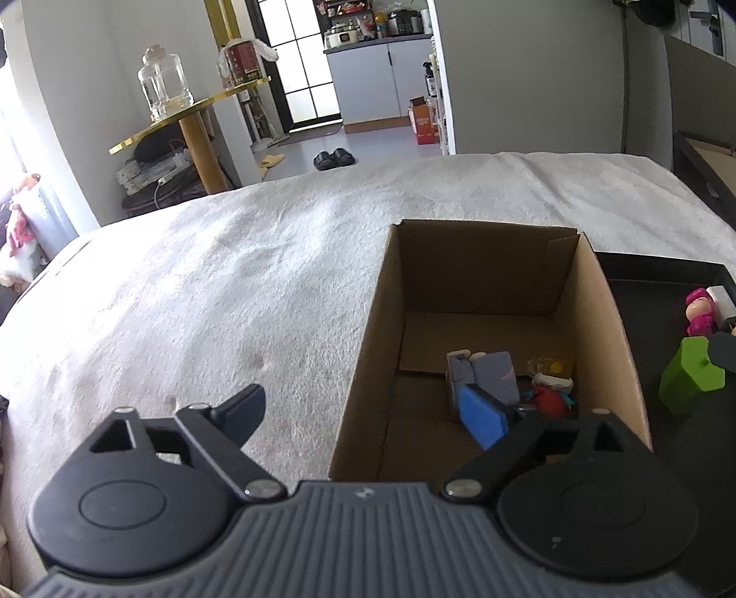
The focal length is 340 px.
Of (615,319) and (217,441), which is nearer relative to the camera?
(217,441)

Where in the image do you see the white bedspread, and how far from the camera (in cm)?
(207, 285), 42.4 cm

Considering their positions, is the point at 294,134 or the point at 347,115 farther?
the point at 294,134

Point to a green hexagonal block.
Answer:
(690,375)

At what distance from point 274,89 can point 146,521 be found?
128.56 inches

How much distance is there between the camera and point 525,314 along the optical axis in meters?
0.262

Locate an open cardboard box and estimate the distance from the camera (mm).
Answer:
(598, 322), 169 mm

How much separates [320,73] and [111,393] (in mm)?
2984

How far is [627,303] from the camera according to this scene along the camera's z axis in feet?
0.831

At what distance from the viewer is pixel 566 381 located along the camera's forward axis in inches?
7.55

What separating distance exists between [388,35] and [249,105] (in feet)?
4.316

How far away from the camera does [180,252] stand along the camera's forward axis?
0.532 meters

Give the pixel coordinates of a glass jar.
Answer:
(163, 88)

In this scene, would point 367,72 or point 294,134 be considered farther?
point 294,134

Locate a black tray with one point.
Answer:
(663, 272)

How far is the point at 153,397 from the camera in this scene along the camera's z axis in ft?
0.956

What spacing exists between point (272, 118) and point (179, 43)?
1.678 metres

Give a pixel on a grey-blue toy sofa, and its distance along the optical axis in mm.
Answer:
(488, 375), 193 mm

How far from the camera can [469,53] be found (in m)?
1.044

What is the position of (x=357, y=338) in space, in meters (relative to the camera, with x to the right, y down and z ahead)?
(-0.004, 0.029, 0.298)

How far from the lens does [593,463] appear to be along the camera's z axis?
58 millimetres

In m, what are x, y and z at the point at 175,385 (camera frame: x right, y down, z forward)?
(-0.186, 0.080, 0.298)

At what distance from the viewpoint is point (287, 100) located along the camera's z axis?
263.8 cm
